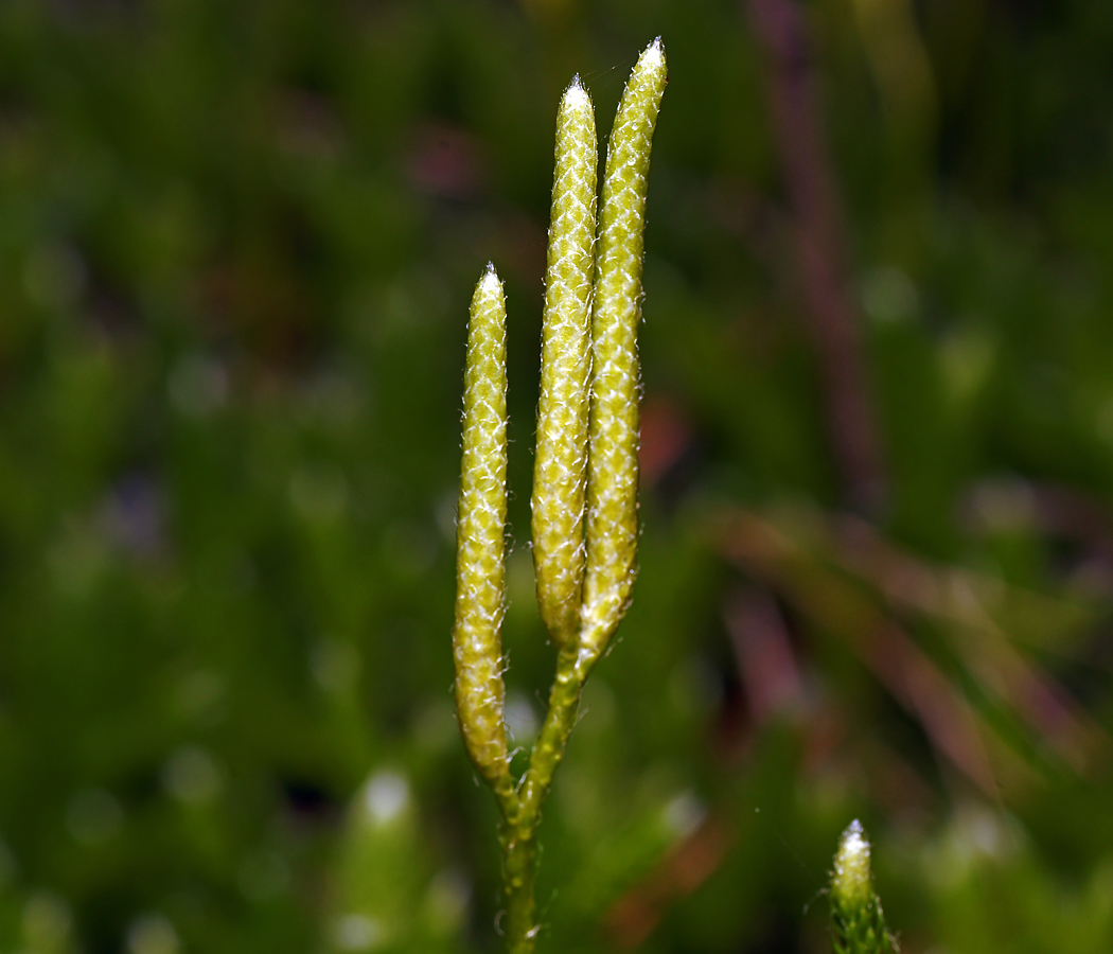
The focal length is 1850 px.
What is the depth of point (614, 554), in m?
0.127
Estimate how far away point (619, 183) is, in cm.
12.0
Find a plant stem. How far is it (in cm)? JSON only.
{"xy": [533, 799], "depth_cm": 12.6}
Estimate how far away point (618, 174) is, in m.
0.119
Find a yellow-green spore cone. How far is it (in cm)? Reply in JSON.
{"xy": [620, 355], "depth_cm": 12.4}
